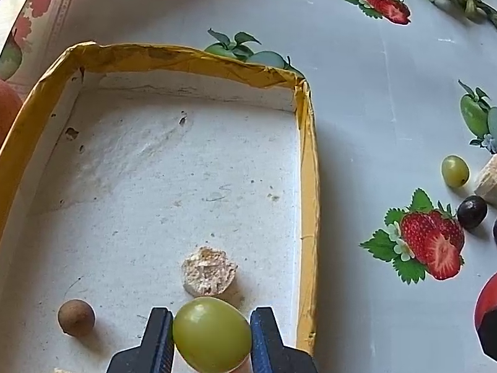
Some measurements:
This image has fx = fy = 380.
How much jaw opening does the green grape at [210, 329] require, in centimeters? roughly 2.6 centimeters
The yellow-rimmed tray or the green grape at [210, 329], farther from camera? Probably the yellow-rimmed tray.
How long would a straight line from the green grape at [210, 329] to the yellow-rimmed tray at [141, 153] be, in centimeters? Straight line: 18.3 centimeters.
